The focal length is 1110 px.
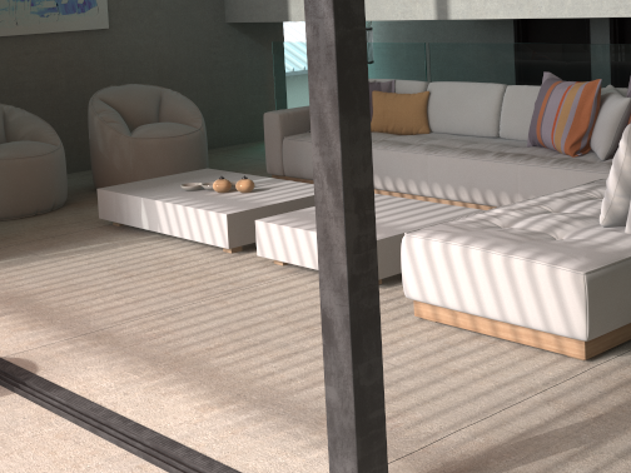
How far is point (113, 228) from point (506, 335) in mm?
3452

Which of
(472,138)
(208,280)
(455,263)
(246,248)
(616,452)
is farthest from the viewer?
(472,138)

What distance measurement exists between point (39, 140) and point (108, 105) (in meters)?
0.71

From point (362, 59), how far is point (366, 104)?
13 centimetres

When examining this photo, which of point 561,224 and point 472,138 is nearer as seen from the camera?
point 561,224

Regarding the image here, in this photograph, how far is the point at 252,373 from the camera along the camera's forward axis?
14.9ft

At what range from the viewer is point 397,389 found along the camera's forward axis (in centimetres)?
428

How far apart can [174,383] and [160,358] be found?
0.32m

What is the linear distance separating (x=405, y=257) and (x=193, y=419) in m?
1.34

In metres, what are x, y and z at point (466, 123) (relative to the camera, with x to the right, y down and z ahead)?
(1.07, -0.80, 7.82)

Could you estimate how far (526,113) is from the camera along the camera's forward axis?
24.4 ft

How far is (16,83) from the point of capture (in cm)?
924

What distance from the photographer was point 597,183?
5837mm

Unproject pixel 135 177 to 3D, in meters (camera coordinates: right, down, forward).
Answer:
(-1.36, -0.45, 8.45)

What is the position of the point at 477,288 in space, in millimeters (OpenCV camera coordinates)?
(680, 213, 4708)

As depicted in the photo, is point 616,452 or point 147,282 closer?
point 616,452

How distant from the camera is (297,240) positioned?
19.4 ft

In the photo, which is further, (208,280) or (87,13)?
(87,13)

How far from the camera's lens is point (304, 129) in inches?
333

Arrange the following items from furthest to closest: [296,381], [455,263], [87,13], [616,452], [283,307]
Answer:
[87,13]
[283,307]
[455,263]
[296,381]
[616,452]

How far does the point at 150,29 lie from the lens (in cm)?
1001

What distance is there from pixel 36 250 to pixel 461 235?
3.08 metres

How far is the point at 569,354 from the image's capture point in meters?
4.47
